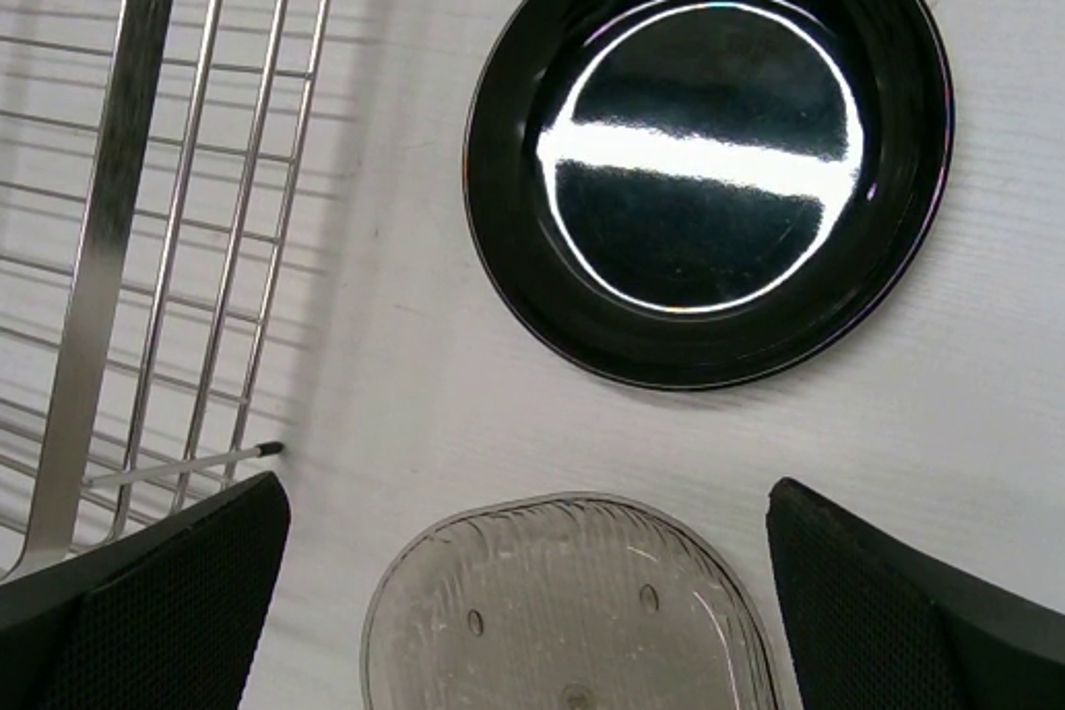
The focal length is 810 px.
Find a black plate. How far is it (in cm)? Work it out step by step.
Pixel: (713, 126)
Endpoints: (467, 144), (950, 144)
Size in the image = 950 - 467 = 483 px
Physical size ≈ 14.8 cm
Distance = focal length · physical size / size in the image = 810 · 14.8 / 483 = 24.8 cm
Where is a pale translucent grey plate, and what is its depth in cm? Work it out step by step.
Pixel: (570, 688)
Endpoints: (366, 692), (775, 692)
Size in the image = 775 - 366 = 409 px
Physical size ≈ 14.3 cm
Distance = focal length · physical size / size in the image = 810 · 14.3 / 409 = 28.3 cm
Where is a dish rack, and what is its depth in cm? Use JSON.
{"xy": [38, 213], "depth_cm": 37.3}
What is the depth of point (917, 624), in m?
0.09
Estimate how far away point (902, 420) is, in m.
0.24
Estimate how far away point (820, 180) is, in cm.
24.0
